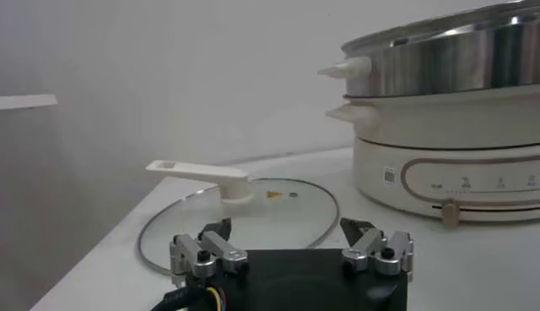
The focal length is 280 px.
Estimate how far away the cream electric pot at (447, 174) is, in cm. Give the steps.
Actual size ≈ 20.4 cm
Opposite edges: (428, 19), (439, 217)
Apparent size = √((439 − 428)² + (217 − 19)²) = 198 px
Distance = focal length × actual size ÷ apparent size = 280 × 20.4 ÷ 198 = 28.8 cm
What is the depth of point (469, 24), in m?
0.249
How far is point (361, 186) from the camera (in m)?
0.405
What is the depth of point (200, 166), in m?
0.403
